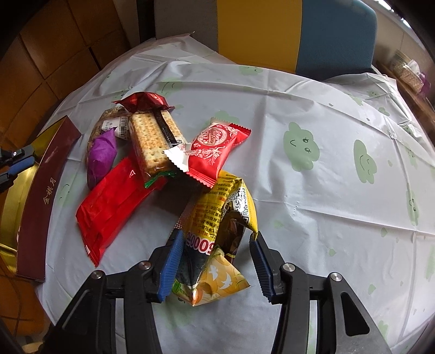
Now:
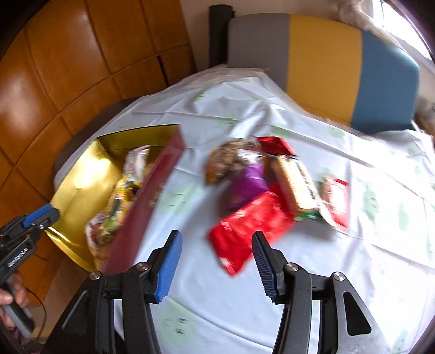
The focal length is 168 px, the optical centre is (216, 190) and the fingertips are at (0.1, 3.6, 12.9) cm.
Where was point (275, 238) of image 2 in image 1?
[124, 216]
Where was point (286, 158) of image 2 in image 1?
[149, 112]
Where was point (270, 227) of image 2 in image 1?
[119, 204]
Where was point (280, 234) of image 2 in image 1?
[130, 210]
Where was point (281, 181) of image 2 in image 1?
[134, 142]
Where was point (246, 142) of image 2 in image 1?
[116, 109]
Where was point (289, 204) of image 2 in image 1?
[140, 168]
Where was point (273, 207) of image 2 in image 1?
[126, 177]
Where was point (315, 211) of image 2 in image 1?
[172, 167]
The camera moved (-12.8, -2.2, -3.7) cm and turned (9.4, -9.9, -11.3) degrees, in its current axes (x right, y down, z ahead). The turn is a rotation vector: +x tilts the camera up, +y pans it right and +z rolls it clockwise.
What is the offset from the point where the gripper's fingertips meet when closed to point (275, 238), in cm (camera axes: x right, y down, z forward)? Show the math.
In image 1: (124, 216)
Lens distortion: too large to triangulate
Depth by eye ≈ 17.3 cm
Right of the camera ≈ 6.6 cm
Down from the camera ≈ 5.3 cm
From the fingertips = (right, down, depth) - fingertips = (6.6, 5.3, 17.3) - (0.1, 3.6, 12.9) = (6.5, 1.7, 4.4) cm
Between the fingers? no
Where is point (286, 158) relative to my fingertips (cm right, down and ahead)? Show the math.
In image 1: (149, 112)
Lens distortion: too large to triangulate
Depth by eye ≈ 21.8 cm
Right of the camera ≈ 10.0 cm
Down from the camera ≈ -4.5 cm
From the fingertips = (right, down, depth) - fingertips = (10.0, -4.5, 21.8) - (0.1, 3.6, 12.9) = (9.9, -8.1, 8.9) cm
Between the fingers? no
